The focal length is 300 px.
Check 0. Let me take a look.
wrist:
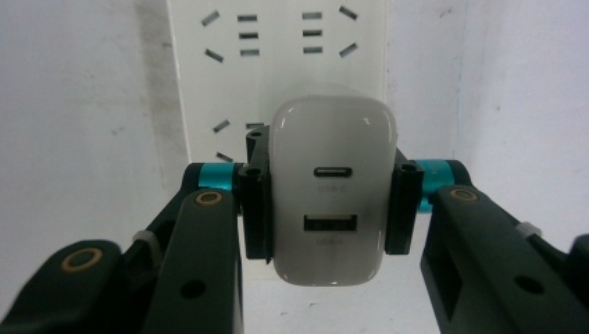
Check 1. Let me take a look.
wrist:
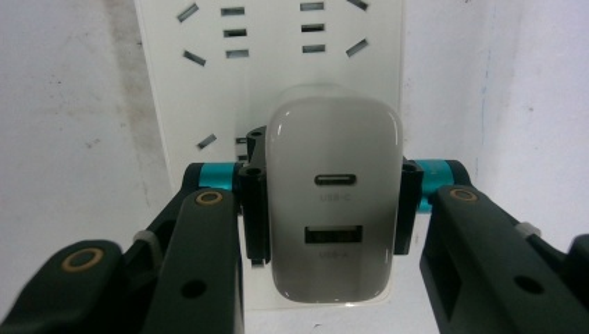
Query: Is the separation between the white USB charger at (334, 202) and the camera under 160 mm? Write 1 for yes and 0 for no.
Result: 1
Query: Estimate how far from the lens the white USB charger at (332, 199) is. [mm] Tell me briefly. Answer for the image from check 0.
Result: Its depth is about 77 mm.
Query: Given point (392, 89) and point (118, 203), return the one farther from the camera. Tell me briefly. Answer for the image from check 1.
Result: Point (118, 203) is deeper.
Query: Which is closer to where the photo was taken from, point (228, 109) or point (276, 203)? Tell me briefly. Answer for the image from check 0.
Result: Point (276, 203), it seems.
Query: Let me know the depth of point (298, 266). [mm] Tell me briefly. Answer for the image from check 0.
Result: I'd say 84 mm.
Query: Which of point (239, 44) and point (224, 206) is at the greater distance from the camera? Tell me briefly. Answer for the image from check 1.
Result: Point (239, 44) is more distant.
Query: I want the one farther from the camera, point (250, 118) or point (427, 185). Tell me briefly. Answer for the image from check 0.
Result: Point (250, 118) is more distant.
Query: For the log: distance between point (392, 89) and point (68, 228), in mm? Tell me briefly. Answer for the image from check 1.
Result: Straight line: 166 mm.
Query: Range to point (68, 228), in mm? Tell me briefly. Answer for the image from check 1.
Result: It's about 151 mm away.
